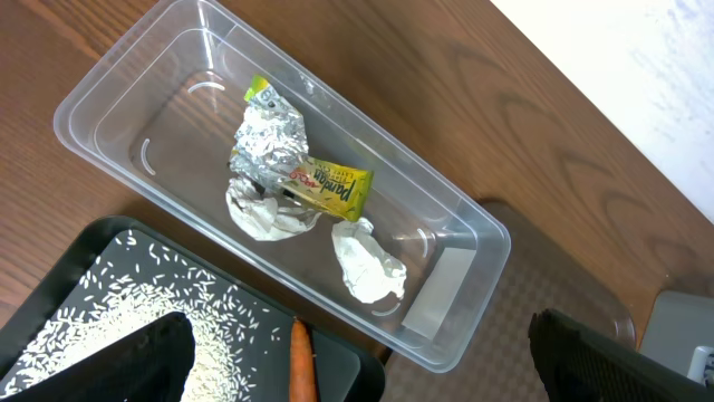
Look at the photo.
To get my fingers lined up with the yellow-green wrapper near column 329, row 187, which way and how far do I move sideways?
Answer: left by 26mm
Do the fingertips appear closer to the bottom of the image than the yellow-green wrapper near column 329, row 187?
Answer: yes
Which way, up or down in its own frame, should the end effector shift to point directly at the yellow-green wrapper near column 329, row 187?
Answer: down
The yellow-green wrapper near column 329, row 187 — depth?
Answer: 320mm
